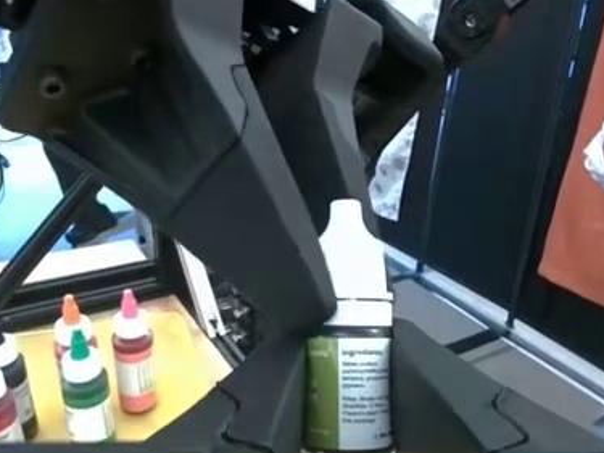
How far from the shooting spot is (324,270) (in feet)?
0.329

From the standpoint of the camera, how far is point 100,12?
10.2 centimetres

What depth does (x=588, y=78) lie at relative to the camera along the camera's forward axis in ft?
5.582

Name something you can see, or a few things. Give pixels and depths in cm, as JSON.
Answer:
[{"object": "small bottle", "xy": [350, 357], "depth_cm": 9.5}]

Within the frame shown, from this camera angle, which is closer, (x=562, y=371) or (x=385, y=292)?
(x=385, y=292)

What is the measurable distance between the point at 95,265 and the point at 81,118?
66.8 centimetres

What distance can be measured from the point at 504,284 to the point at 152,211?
2.203 metres

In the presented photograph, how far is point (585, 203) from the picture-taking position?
173.8 cm

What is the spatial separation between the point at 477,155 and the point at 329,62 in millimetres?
2123

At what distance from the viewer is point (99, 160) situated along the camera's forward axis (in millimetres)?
117

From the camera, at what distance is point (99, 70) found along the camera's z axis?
111mm

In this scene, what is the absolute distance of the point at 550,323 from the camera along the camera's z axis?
1991 mm

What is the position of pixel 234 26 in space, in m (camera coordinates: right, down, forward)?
(-0.014, -0.041, 0.109)

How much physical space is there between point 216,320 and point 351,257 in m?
0.515

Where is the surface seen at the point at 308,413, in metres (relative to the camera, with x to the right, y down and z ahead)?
(0.001, 0.035, 0.095)

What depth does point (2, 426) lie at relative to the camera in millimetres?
366

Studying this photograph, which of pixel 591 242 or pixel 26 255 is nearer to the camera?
pixel 26 255

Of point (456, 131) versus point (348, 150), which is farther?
point (456, 131)
